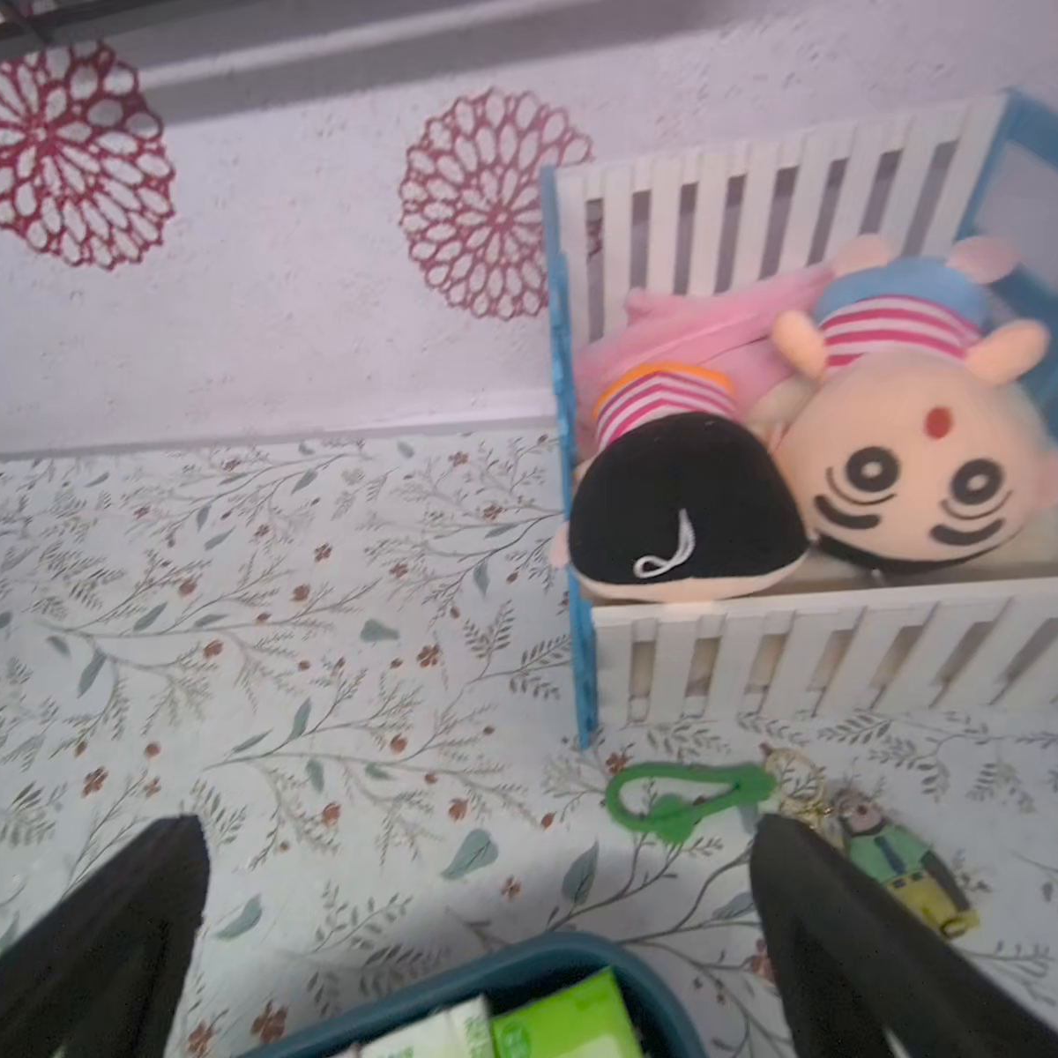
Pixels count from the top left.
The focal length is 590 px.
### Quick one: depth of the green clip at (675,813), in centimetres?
I'd estimate 32 centimetres.

